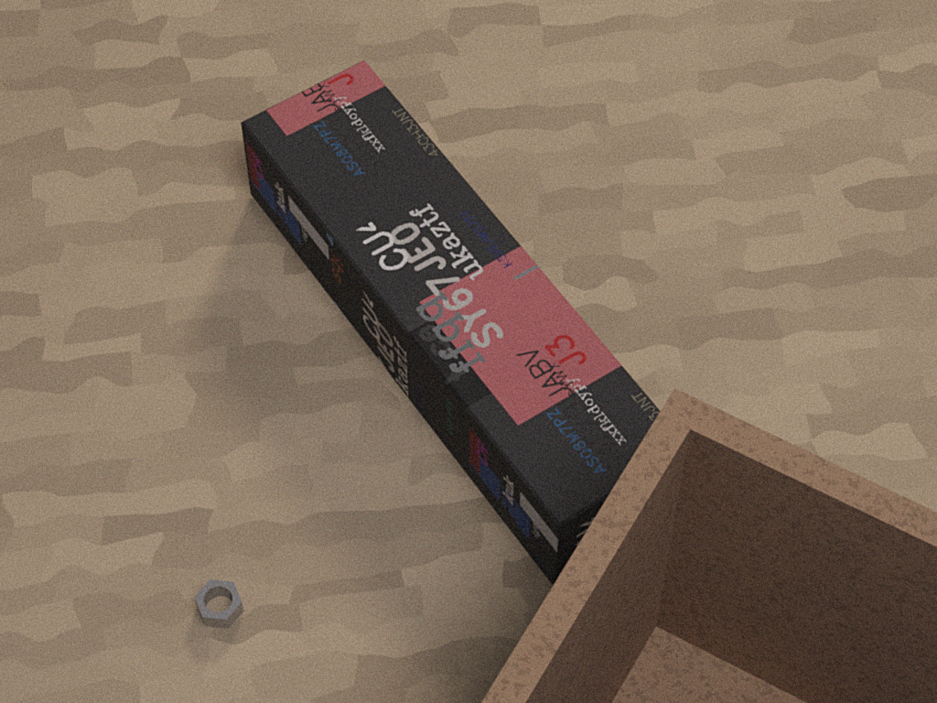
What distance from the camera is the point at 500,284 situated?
2.218 ft

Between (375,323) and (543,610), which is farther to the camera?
(375,323)

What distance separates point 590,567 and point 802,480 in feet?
0.20

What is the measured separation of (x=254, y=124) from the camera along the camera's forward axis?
0.71m

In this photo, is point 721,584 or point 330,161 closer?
point 721,584

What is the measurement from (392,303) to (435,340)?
0.02m

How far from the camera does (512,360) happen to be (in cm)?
66.1

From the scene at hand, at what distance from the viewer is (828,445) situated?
69.2 cm

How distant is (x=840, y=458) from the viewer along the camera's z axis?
689 millimetres

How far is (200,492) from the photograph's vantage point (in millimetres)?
682

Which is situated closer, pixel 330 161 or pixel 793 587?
pixel 793 587

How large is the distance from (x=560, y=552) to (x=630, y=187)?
0.524 ft

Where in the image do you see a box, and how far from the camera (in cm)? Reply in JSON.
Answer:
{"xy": [450, 307], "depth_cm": 67.1}

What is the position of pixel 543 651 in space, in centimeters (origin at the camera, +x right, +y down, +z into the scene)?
(1.8, 7.3, 52.1)

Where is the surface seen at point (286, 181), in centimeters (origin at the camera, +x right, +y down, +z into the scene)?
(-5.9, -5.5, 70.0)

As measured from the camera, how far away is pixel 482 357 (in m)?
0.66

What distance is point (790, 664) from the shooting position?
2.055 ft

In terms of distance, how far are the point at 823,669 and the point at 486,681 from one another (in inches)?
4.00
